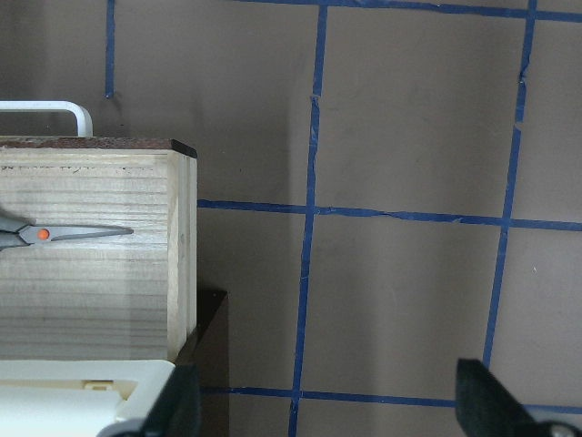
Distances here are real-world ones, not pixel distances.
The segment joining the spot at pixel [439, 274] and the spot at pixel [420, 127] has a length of 18.0 centimetres.
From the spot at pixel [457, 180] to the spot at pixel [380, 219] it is 10.2 centimetres.
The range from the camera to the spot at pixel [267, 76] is 49.3 centimetres.
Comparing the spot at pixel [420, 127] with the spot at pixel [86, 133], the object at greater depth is the spot at pixel [420, 127].
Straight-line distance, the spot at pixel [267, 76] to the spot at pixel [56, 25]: 25.2 centimetres.
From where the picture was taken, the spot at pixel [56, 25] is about 48.8 centimetres away.
